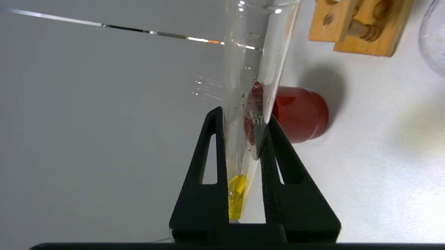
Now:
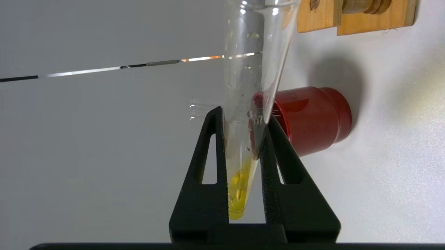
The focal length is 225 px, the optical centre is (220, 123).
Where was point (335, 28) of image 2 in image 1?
[333, 44]
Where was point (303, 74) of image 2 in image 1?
[295, 76]
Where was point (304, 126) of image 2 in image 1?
[291, 118]
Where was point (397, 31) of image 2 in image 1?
[379, 58]
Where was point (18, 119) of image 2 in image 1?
[20, 55]
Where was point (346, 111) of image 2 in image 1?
[325, 114]
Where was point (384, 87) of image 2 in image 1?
[359, 101]
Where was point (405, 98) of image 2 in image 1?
[372, 112]
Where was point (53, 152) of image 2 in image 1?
[48, 95]
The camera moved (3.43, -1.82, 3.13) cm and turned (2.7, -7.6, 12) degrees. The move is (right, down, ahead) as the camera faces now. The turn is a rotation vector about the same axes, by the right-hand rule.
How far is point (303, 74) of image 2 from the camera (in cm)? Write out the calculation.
Match in image 1: (295, 76)
Lens distortion: small
With the camera's turn undone = (295, 76) rotated by (-2.7, 7.6, -12) degrees = (318, 66)
Shift in x = 318 − 303 = 15 px
Pixels from centre = 318 − 220 = 98 px
Depth = (focal length × move right − pixels from centre × move ahead) / shift = (225 × 3.43 − 98 × 3.13) / 15 = (771.75 − 306.74) / 15 = 465.01 / 15 = 31.0 cm
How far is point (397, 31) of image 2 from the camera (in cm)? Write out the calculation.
Match in image 1: (379, 58)
Lens distortion: small
With the camera's turn undone = (379, 58) rotated by (-2.7, 7.6, -12) degrees = (407, 25)
Shift in x = 407 − 397 = 10 px
Pixels from centre = 407 − 220 = 187 px
Depth = (focal length × move right − pixels from centre × move ahead) / shift = (225 × 3.43 − 187 × 3.13) / 10 = (771.75 − 585.31) / 10 = 186.44 / 10 = 18.6 cm
